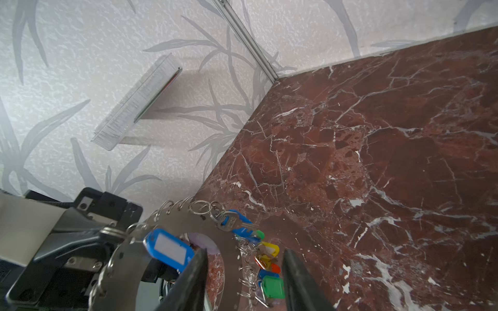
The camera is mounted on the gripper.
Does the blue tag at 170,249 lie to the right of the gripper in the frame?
No
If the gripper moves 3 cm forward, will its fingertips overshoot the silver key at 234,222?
No
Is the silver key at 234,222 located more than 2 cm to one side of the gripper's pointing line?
Yes
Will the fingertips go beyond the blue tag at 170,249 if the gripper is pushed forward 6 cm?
Yes
